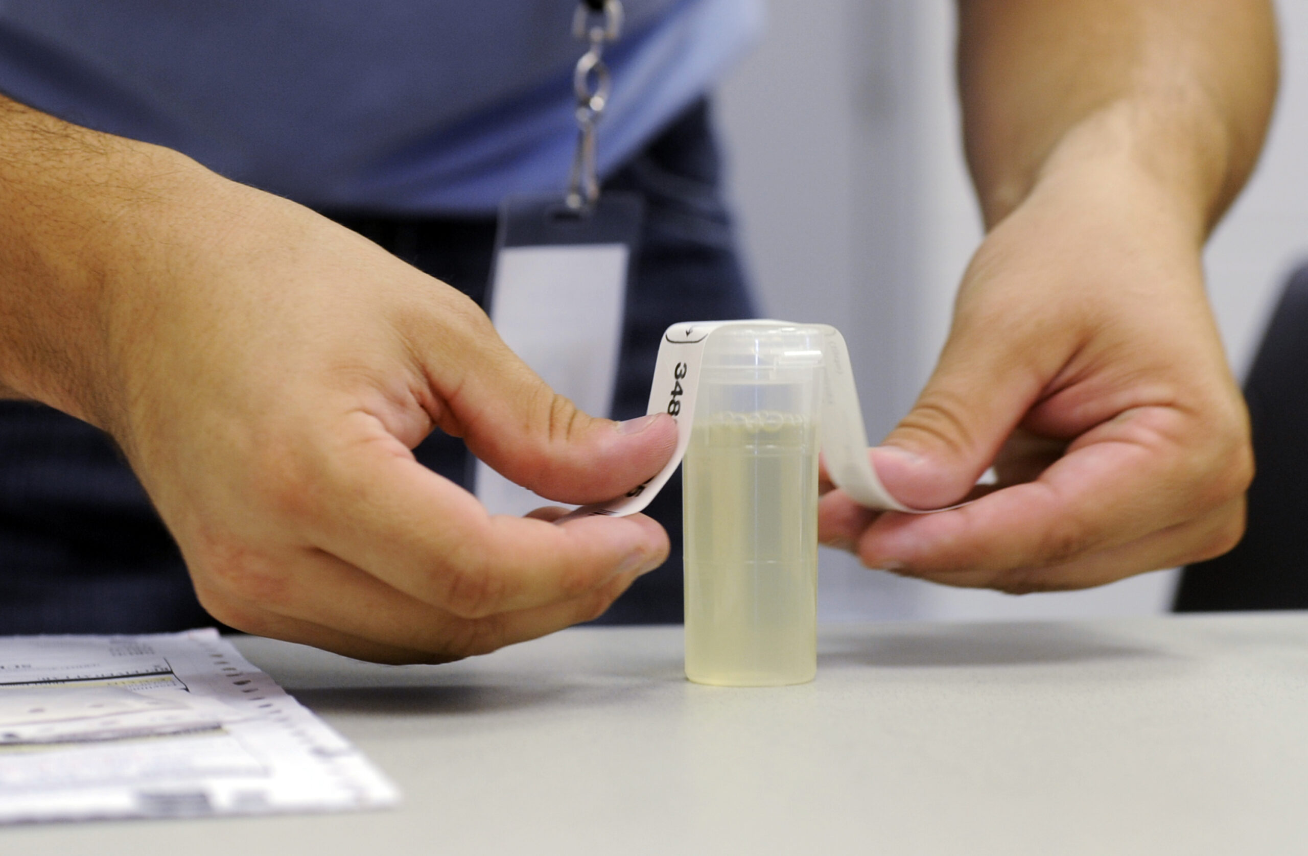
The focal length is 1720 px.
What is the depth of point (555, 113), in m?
0.646
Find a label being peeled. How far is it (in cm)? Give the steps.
Position in the image: (834, 419)
Endpoints: (650, 408), (940, 510)
Size in pixels = √((940 - 650)² + (510 - 408)²) = 307 px
Real size ≈ 8.0 cm
Depth = focal length × real size / size in pixels = 1720 × 8.0 / 307 = 44.8 cm
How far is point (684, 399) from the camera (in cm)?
42.7
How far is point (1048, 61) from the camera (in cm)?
60.6
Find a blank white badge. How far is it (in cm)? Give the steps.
Position in the image: (560, 311)
Endpoints: (521, 513), (605, 199)
Size in pixels = √((605 - 521)² + (513 - 199)²) = 325 px
Real size ≈ 10.9 cm
Depth = focal length × real size / size in pixels = 1720 × 10.9 / 325 = 57.7 cm
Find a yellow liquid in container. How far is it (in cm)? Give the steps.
Position in the image: (751, 549)
Endpoints: (751, 685), (753, 413)
Size in pixels = √((753 - 751)² + (685 - 413)²) = 272 px
Real size ≈ 6.9 cm
Depth = focal length × real size / size in pixels = 1720 × 6.9 / 272 = 43.6 cm
